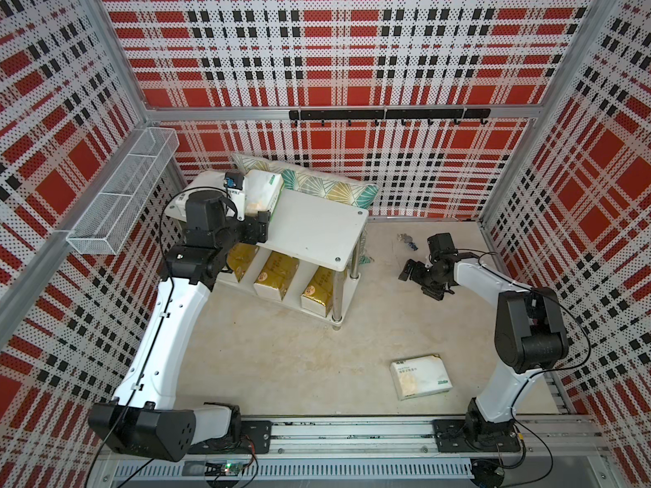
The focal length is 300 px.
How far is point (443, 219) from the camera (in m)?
1.26
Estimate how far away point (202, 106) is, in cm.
91.0
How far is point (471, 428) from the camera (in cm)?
66.8
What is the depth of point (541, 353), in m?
0.50
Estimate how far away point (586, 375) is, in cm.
79.8
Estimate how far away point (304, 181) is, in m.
0.83
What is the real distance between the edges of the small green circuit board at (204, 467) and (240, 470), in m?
0.11
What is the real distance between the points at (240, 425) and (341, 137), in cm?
87.4
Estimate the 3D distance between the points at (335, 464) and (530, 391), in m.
0.46
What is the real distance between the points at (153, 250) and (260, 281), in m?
0.39
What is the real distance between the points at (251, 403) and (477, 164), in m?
1.07
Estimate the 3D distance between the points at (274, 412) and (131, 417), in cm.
42.4
